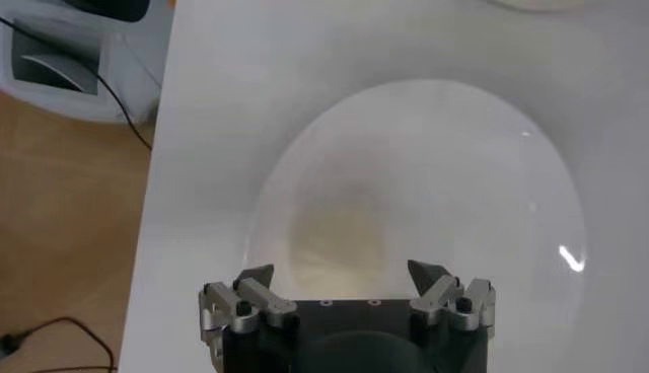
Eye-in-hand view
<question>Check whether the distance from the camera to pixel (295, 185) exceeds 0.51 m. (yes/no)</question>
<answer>no</answer>
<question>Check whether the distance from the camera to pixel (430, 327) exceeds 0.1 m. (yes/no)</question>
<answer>yes</answer>
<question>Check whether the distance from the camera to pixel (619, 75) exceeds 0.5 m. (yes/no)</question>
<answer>no</answer>
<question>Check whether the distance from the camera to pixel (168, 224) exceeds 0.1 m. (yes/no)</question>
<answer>yes</answer>
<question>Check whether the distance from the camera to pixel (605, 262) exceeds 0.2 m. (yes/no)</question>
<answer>yes</answer>
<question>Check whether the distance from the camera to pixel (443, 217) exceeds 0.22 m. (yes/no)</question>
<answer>yes</answer>
